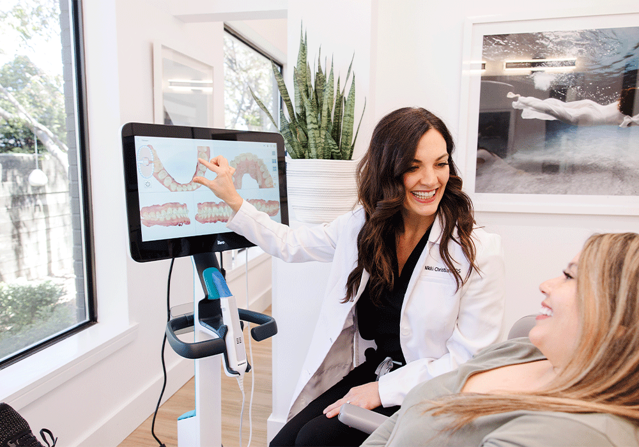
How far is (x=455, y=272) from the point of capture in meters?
1.38

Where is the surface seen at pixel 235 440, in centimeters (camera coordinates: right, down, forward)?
(-43, 110, 221)

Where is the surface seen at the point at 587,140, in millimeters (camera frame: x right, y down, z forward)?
(1360, -423, 2205)

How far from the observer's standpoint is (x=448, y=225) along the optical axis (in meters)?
1.47

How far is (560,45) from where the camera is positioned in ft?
7.17

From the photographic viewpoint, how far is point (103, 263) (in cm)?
223

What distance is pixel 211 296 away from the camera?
1303mm

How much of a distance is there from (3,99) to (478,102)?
7.18 ft

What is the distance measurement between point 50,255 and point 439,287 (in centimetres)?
175

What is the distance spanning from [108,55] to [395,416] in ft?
6.68

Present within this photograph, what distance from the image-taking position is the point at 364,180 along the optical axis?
160cm

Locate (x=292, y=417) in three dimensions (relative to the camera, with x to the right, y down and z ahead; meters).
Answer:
(-0.09, 0.68, 1.51)

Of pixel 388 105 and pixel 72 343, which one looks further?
pixel 388 105

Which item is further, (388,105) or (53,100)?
(388,105)

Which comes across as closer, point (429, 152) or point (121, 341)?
point (429, 152)

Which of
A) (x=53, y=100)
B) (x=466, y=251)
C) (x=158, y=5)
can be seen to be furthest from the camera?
(x=158, y=5)

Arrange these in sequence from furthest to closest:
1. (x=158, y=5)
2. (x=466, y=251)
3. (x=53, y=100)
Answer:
(x=158, y=5)
(x=53, y=100)
(x=466, y=251)

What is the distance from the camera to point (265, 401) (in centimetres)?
261

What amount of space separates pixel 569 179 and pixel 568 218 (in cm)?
20

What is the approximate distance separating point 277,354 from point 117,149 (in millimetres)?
1271

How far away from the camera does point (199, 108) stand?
2.86m

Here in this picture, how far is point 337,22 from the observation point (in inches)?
82.2

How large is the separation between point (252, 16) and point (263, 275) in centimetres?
245
